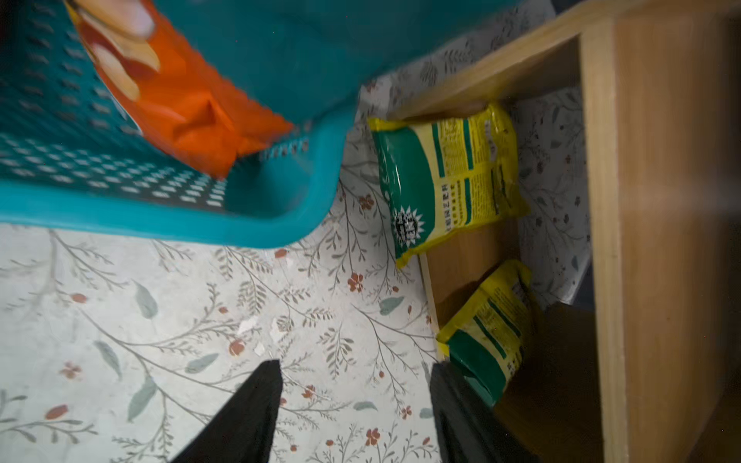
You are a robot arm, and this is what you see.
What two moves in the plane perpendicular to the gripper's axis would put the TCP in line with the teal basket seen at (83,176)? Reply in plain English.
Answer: The gripper should go 5 in to the left and 2 in up.
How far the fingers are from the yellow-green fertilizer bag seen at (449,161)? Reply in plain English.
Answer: Close to 8 in.
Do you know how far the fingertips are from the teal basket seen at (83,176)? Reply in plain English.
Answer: Around 6 in, I'd say.
